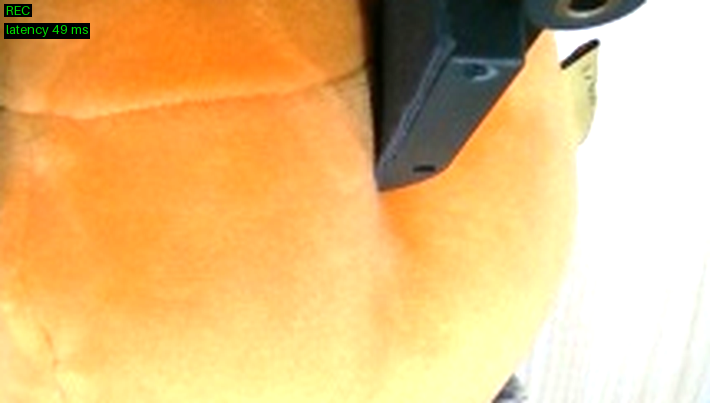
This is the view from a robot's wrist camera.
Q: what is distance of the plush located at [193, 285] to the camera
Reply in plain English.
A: The distance from the camera to the plush located at [193, 285] comes out to 7.9 centimeters.
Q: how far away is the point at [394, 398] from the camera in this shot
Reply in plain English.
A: From the lens, the point at [394, 398] is about 9.5 centimeters away.
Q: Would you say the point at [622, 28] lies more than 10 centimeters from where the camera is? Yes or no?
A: yes
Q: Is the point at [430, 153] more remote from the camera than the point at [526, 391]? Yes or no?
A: no
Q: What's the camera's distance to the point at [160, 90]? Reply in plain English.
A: The depth at the point at [160, 90] is 7.6 centimeters.
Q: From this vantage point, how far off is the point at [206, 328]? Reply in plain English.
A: The point at [206, 328] appears at a camera distance of 8.0 centimeters.
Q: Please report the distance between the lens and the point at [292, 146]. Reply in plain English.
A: Judging by eye, the point at [292, 146] is 8.0 centimeters from the camera.
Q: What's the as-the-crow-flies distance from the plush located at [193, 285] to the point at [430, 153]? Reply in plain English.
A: A straight line from the plush located at [193, 285] to the point at [430, 153] would be 3.1 centimeters long.
